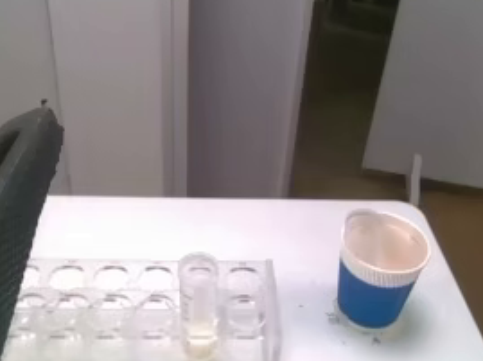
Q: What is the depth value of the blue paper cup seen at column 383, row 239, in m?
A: About 0.516 m.
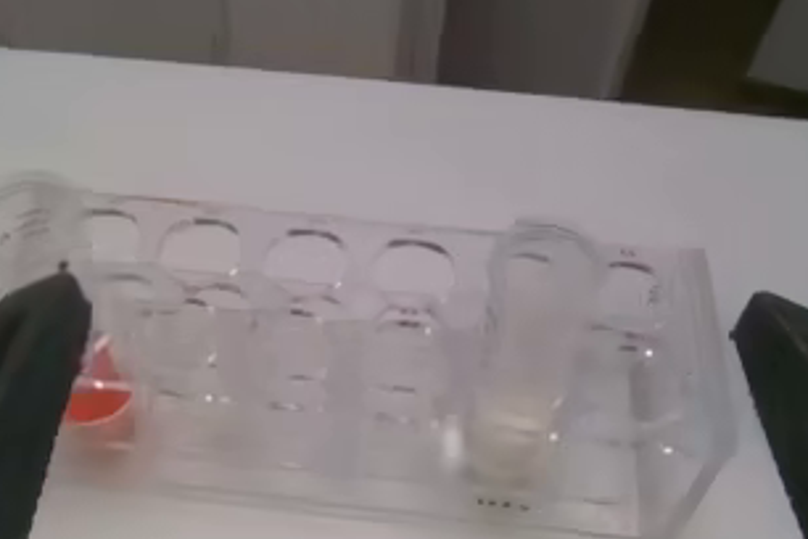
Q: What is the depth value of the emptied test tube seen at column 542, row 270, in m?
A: About 0.229 m.
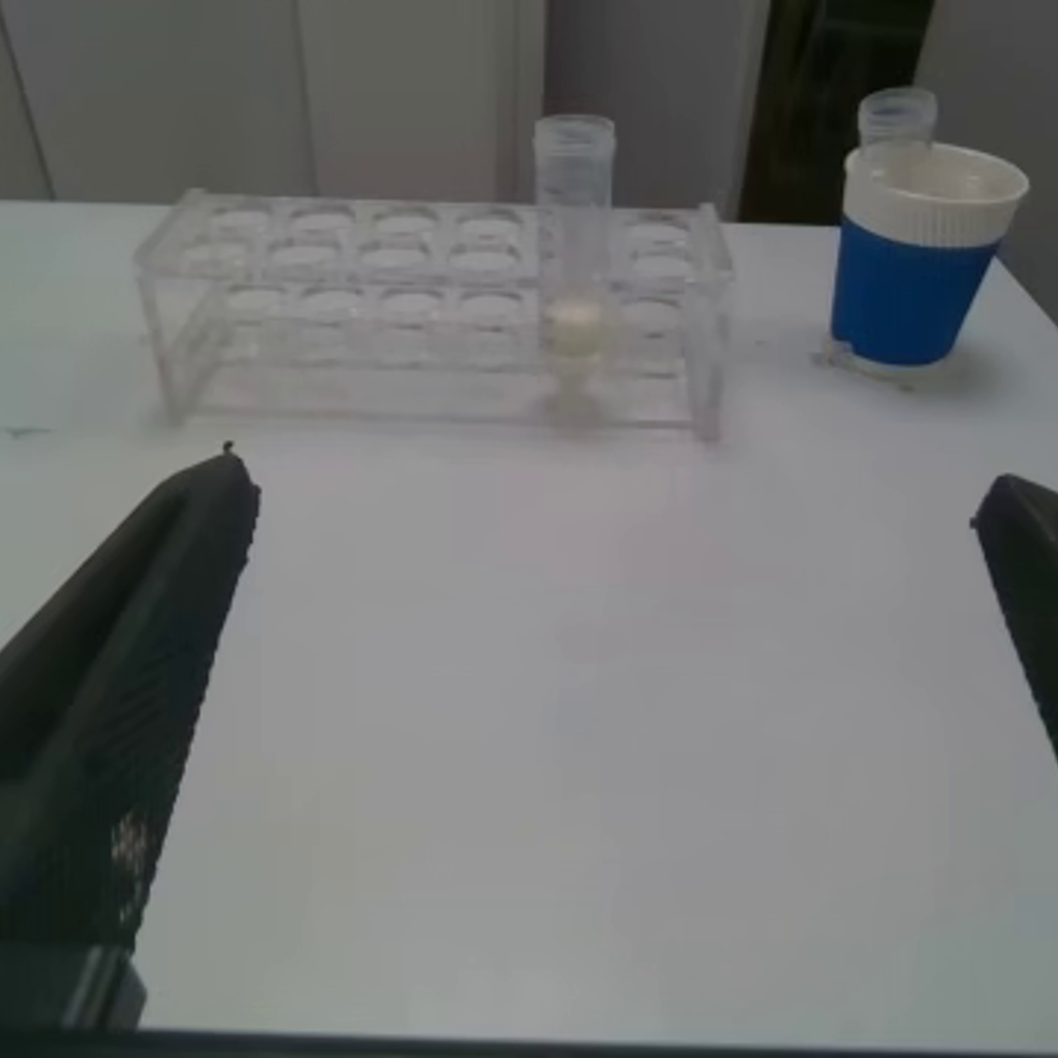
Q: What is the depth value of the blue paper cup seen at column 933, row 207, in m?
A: About 0.394 m.
